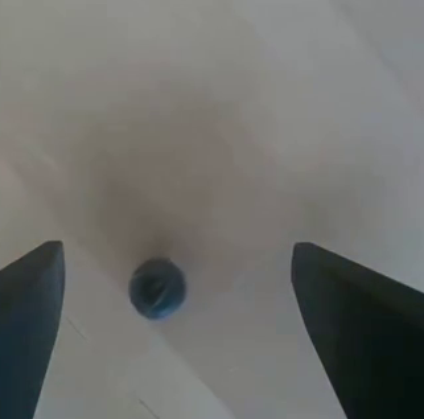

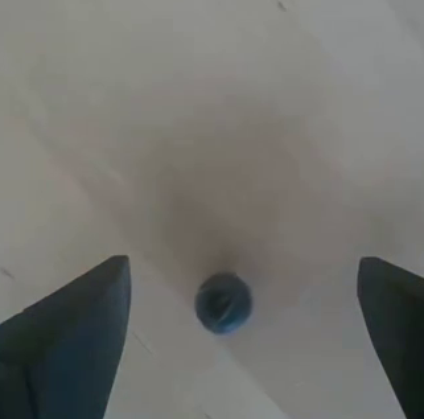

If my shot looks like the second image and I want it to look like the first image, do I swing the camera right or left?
right
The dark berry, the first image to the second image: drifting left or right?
right
